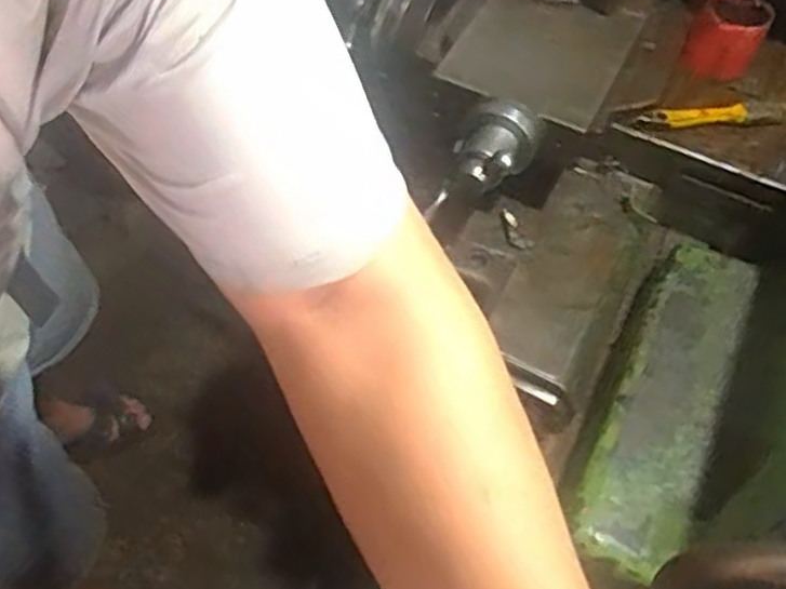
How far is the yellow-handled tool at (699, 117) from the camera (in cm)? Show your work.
Edge pixels: (636, 120), (748, 111)
Physical size across the view ~ 10.3 cm
Apparent size = sqrt((748 - 636)**2 + (120 - 111)**2) = 112 px
Focal length ~ 790 px
Distance = focal length * physical size / apparent size = 790 * 10.3 / 112 = 72.7 cm
